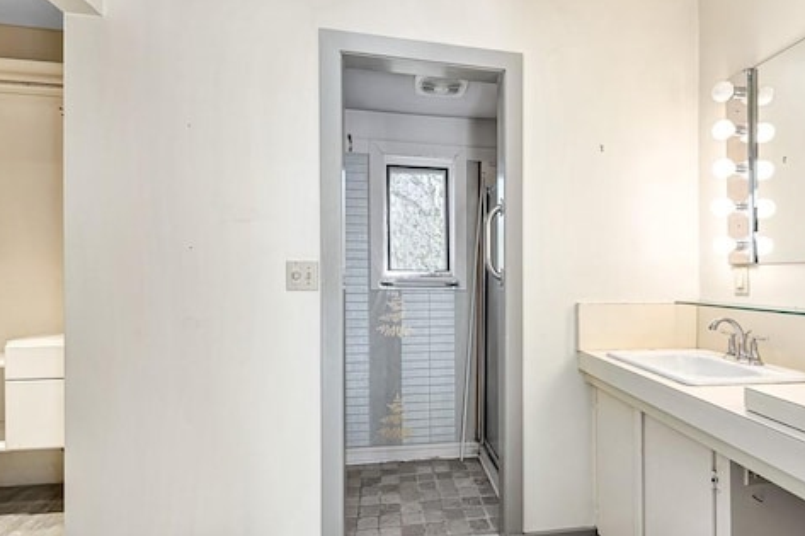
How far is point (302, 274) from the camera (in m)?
1.863
